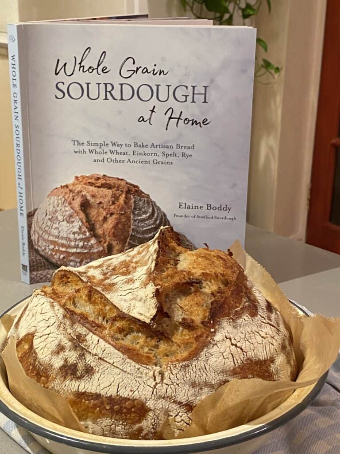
Looking at this picture, how long is the book spine?
a: 2.8 inches
b: 8.9 inches
c: 5.0 inches

b

